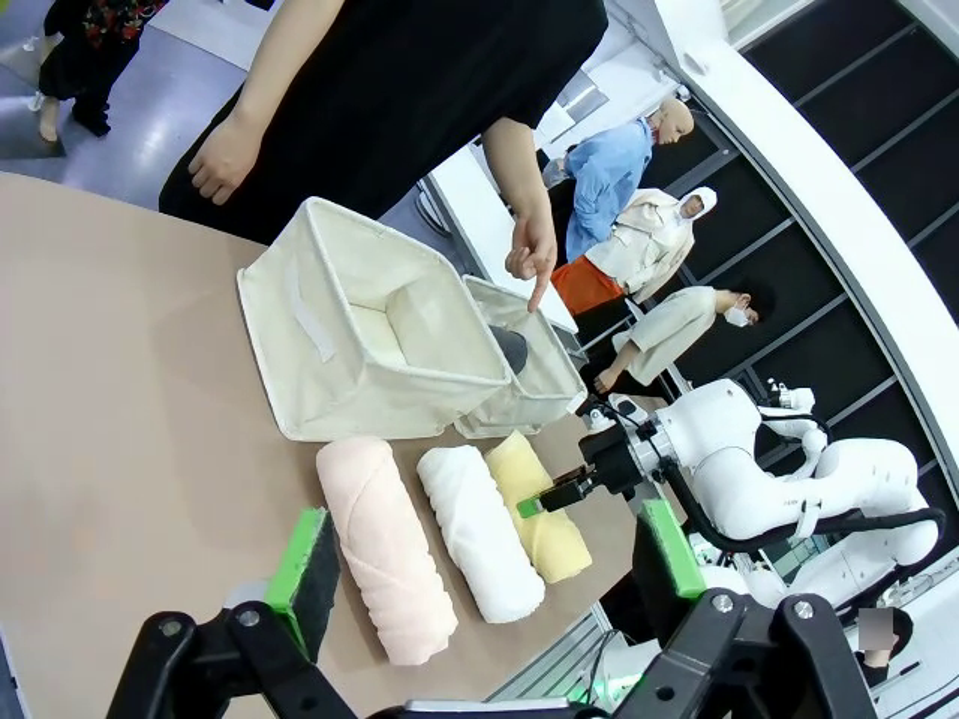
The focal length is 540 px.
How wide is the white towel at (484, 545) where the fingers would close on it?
0.080 m

